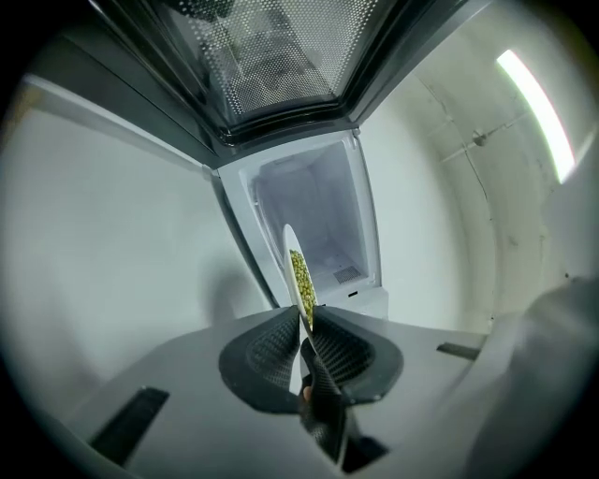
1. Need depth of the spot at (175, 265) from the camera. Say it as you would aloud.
nine centimetres
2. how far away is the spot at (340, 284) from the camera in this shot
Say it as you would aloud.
thirty centimetres
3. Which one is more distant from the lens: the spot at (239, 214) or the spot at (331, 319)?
the spot at (239, 214)
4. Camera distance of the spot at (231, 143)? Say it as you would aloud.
fourteen centimetres
